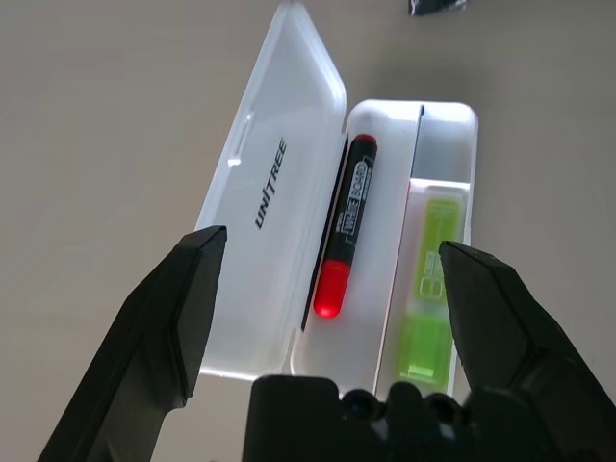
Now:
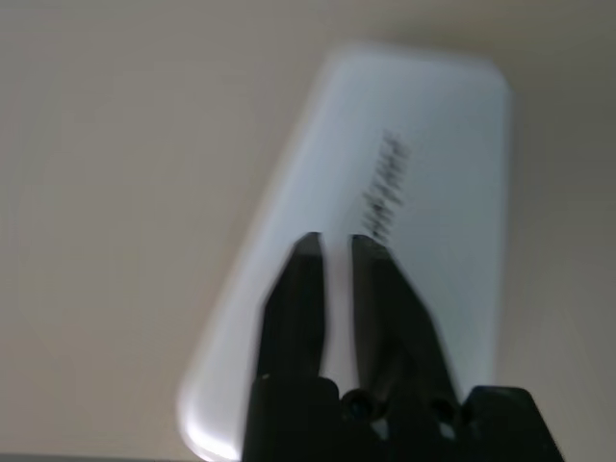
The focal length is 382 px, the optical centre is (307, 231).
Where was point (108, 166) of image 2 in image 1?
[188, 217]
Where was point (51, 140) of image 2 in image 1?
[141, 200]
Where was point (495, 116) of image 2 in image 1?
[470, 139]
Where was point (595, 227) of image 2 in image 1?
[546, 222]
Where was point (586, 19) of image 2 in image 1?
[550, 20]
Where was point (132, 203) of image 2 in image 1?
hidden
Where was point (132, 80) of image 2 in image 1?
[184, 137]
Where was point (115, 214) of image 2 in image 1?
hidden
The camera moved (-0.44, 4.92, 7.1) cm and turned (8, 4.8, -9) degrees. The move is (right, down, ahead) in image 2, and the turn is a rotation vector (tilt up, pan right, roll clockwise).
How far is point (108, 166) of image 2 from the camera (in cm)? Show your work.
In image 1: (188, 217)
Lens distortion: small
With the camera's turn undone = (188, 217) rotated by (-8, -4.8, 9) degrees = (151, 249)
Disparity in y = 249 - 166 = 83 px
Pixels from centre = 249 - 231 = 18 px
Depth = (focal length × move down - pixels from centre × move ahead) / disparity = (382 × 4.92 - 18 × 7.1) / 83 = (1879.44 - 127.8) / 83 = 1751.64 / 83 = 21.1 cm
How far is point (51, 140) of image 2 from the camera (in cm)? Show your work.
In image 1: (141, 200)
Lens distortion: small
With the camera's turn undone = (141, 200) rotated by (-8, -4.8, 9) degrees = (106, 224)
Disparity in y = 224 - 140 = 84 px
Pixels from centre = 224 - 231 = -7 px
Depth = (focal length × move down - pixels from centre × move ahead) / disparity = (382 × 4.92 - (-7) × 7.1) / 84 = (1879.44 - (-49.7)) / 84 = 1929.14 / 84 = 23.0 cm
